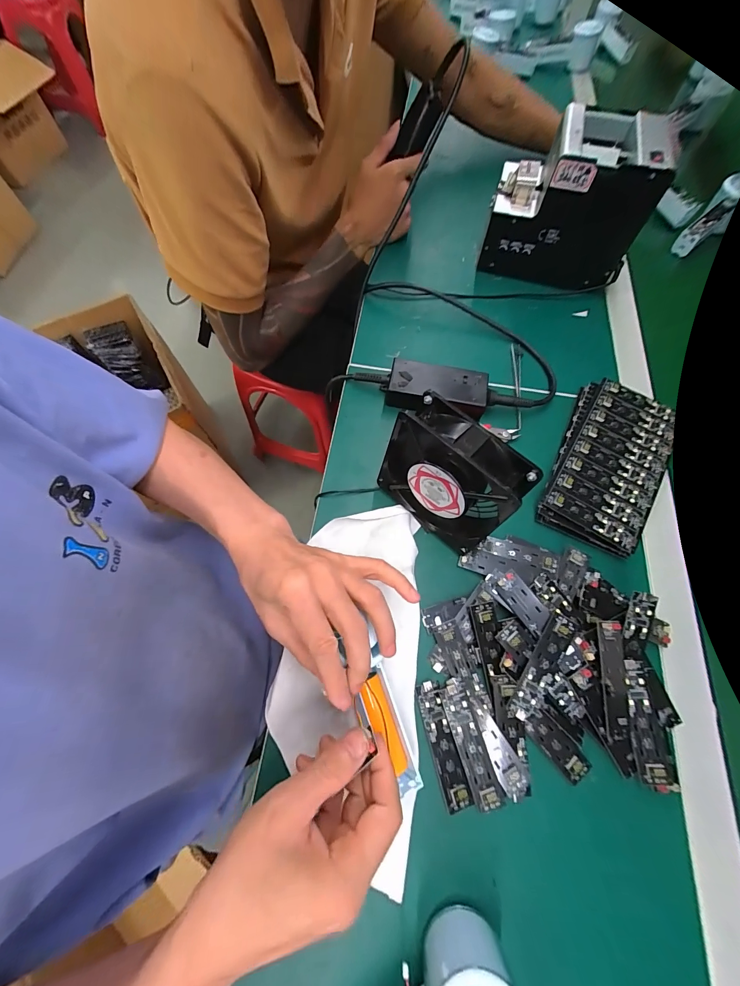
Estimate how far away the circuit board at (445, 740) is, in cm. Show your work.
Opposite edges: (422, 682), (462, 811)
Physical span ≈ 11.2 cm
Span in pixels = √((462 − 422)² + (811 − 682)²) = 135 px
Focal length ≈ 350 px
Depth = focal length × physical span ÷ span in pixels = 350 × 11.2 ÷ 135 = 29.0 cm
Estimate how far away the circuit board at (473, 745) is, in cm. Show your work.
Opposite edges: (446, 681), (493, 809)
Physical span ≈ 11.3 cm
Span in pixels = √((493 − 446)² + (809 − 681)²) = 136 px
Depth = focal length × physical span ÷ span in pixels = 350 × 11.3 ÷ 136 = 29.1 cm
